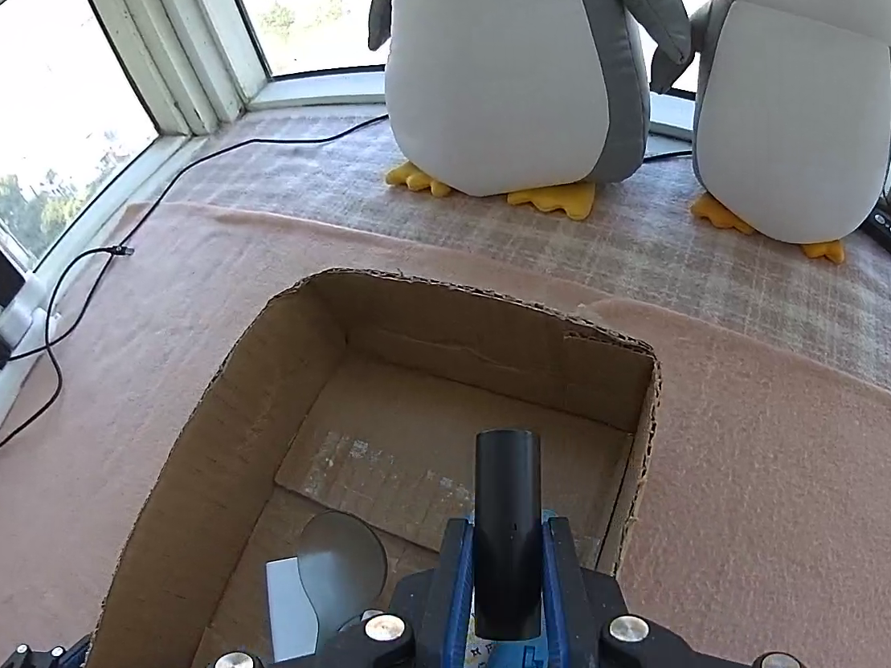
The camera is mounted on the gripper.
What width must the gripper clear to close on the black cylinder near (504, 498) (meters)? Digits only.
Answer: 0.016
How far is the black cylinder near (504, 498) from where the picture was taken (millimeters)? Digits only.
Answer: 116
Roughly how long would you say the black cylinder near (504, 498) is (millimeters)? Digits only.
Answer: 52
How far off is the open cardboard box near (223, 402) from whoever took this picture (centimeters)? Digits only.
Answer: 18.9
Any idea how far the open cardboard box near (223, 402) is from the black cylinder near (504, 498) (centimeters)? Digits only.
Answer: 14.3
